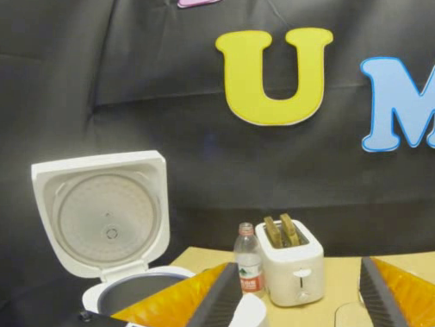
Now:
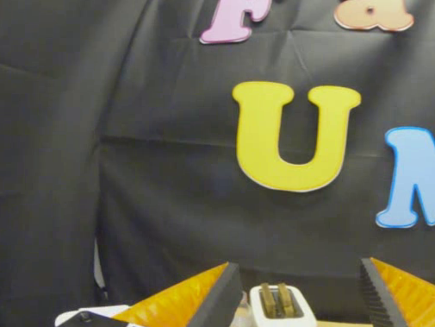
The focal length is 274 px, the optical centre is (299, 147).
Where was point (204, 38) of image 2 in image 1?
[182, 2]
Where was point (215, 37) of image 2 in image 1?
[192, 0]
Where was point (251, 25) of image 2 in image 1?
out of view
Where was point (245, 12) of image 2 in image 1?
out of view
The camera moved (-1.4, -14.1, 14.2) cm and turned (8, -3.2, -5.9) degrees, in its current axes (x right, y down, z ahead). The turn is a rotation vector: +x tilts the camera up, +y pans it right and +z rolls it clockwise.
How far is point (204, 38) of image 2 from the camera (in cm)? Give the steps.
Match in image 1: (182, 2)
Lens distortion: too large to triangulate
Depth ≈ 76.3 cm
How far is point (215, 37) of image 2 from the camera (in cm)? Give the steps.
Match in image 1: (192, 0)
Lens distortion: too large to triangulate
Depth ≈ 76.0 cm
